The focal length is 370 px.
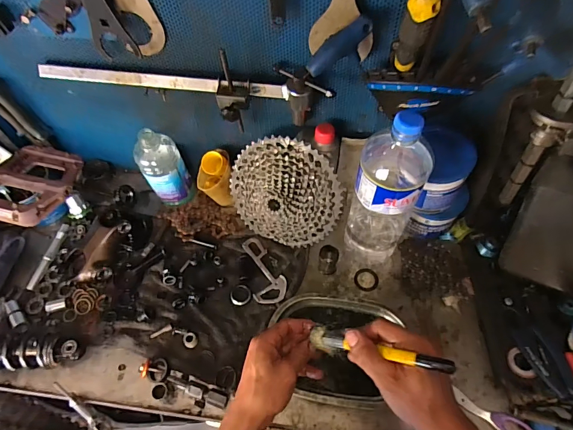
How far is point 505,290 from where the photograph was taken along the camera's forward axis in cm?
56.0

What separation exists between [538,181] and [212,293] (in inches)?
20.55

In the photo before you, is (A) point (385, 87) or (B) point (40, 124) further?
(B) point (40, 124)

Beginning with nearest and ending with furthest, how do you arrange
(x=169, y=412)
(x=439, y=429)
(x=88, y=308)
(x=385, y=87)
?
(x=439, y=429) < (x=385, y=87) < (x=169, y=412) < (x=88, y=308)

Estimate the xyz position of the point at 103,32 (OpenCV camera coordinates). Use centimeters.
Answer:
(-23.9, -23.8, 47.9)

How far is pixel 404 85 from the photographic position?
45.4cm

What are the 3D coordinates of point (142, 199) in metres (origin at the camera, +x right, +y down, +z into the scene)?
(-0.291, -0.032, 0.742)

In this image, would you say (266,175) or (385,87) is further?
(266,175)

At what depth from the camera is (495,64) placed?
16.59 inches

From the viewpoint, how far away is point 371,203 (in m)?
0.48

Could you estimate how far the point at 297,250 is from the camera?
0.66 metres

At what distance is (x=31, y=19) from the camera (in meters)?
0.47

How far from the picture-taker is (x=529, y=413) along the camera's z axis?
19.52 inches

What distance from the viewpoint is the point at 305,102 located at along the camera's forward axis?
1.717ft

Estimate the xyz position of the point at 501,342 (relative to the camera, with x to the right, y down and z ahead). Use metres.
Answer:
(0.308, 0.183, 0.526)

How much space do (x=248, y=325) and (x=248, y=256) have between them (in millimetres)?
120

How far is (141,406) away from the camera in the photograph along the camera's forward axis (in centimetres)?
53.7

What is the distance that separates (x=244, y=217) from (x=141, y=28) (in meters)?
0.33

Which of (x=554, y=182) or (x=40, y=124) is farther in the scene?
(x=40, y=124)

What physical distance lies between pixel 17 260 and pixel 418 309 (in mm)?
716

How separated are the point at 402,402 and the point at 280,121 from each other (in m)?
0.44

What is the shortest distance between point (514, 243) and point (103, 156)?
2.447ft

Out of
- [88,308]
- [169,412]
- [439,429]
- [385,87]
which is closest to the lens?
[439,429]
